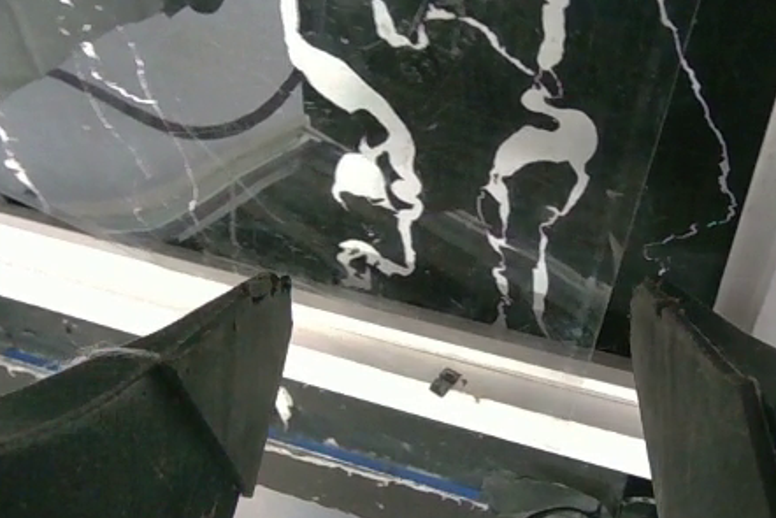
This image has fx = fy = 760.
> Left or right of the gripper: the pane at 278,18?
Left.
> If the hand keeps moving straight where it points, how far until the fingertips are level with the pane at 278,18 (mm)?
Approx. 42 millimetres.
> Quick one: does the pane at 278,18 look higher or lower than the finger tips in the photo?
Higher.
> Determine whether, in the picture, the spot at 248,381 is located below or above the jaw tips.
Below.
